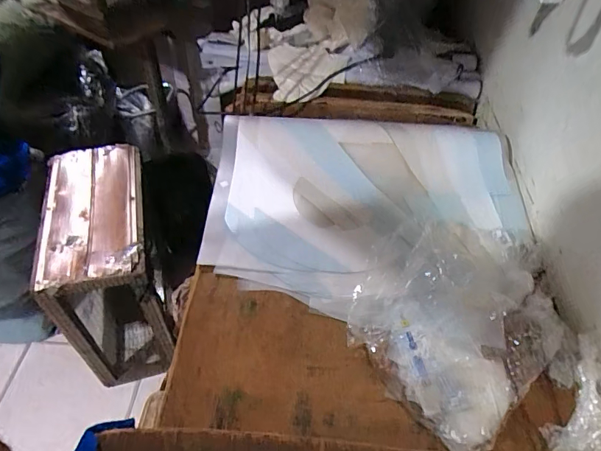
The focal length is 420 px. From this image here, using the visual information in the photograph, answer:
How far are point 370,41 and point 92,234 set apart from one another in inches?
33.96

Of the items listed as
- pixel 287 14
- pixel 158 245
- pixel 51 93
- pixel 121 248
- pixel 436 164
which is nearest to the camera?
pixel 436 164

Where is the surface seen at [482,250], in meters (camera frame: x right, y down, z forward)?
(0.324, 0.044, 0.743)

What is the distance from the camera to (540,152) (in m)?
0.807

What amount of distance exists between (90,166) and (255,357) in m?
0.855

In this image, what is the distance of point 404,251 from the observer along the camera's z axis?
27.30 inches

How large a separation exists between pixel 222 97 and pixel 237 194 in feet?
1.582

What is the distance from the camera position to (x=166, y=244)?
167.3cm

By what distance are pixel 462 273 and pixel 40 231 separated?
3.190 feet

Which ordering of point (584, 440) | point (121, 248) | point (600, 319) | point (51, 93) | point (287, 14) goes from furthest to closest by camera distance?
point (51, 93) > point (287, 14) > point (121, 248) > point (600, 319) > point (584, 440)

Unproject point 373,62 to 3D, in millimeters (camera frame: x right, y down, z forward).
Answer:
(189, -425, 1088)

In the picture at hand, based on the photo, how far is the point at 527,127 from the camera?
0.870 metres

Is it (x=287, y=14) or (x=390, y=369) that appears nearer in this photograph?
(x=390, y=369)

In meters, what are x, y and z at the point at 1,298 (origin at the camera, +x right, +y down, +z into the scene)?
(-0.945, 0.230, 1.323)

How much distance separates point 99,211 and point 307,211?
607mm

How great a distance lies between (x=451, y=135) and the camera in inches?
35.20

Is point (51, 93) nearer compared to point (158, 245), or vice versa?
point (51, 93)

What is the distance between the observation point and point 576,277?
65.0 cm

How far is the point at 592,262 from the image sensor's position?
0.627m

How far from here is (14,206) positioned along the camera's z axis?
1133mm

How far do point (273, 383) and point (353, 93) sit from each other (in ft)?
2.510

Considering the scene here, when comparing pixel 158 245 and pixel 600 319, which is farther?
pixel 158 245

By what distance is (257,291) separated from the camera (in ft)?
2.229
